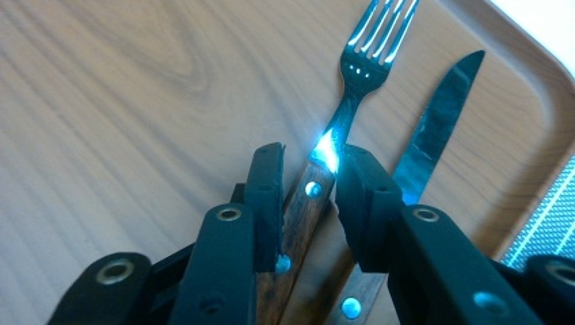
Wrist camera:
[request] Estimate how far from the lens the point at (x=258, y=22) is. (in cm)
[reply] ~13.7 cm
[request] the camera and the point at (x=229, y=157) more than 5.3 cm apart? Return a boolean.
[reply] True
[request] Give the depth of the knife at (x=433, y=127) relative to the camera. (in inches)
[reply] ~5.0 in
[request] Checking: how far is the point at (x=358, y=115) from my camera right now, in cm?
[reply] ~12.9 cm
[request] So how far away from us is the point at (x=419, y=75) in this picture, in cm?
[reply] ~14.2 cm
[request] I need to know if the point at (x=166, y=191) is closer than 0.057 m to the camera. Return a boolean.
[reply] False
